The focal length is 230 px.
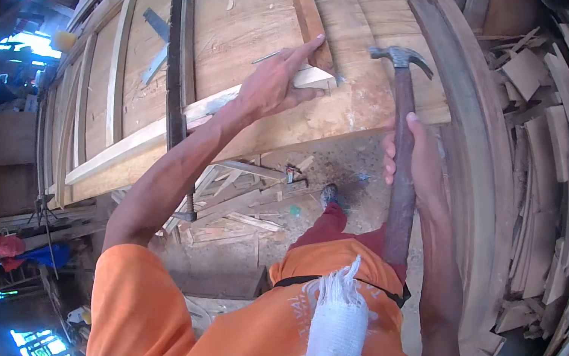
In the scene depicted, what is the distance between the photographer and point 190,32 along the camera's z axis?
1.495 ft

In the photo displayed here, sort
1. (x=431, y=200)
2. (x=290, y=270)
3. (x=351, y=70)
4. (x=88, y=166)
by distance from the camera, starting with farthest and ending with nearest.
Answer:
(x=88, y=166) → (x=290, y=270) → (x=351, y=70) → (x=431, y=200)

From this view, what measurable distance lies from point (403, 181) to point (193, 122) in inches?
15.13

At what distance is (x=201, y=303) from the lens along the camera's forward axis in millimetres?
1255

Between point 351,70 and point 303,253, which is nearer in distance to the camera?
point 351,70

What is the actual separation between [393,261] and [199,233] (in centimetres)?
174.2

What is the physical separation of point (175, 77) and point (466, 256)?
5.060 feet

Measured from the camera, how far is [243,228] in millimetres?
1661

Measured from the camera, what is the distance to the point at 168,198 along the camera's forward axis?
0.27m

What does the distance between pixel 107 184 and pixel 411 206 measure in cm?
81.5

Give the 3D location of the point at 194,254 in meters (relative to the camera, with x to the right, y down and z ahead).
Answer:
(-0.770, 0.660, 1.804)

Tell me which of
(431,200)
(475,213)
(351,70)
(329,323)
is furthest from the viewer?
(475,213)

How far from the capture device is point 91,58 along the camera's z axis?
632 millimetres

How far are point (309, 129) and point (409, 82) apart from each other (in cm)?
19.0

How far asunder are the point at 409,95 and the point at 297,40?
9.48 inches

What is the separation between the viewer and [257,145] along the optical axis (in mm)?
432

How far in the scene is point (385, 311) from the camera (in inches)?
13.56

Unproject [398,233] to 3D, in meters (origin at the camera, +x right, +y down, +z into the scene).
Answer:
(0.161, 0.077, 0.291)

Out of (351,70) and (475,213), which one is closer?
(351,70)

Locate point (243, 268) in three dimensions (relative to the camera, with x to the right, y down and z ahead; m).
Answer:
(-0.304, 0.682, 1.639)

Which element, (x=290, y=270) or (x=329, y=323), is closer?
(x=329, y=323)

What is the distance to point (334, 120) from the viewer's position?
0.39 metres

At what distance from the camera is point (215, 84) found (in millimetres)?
448
